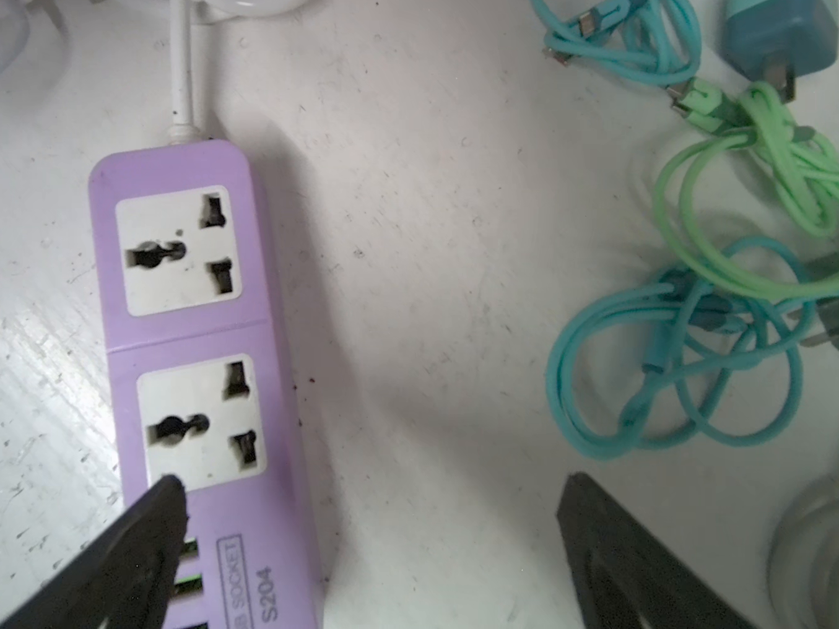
Sweeping your eyes right to left across the picture, which one do you see second, the purple power strip or the plug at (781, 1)?
the purple power strip
To set a cup at the far right of the pair in the image, next to which object should it go, the purple power strip or the plug?
the plug
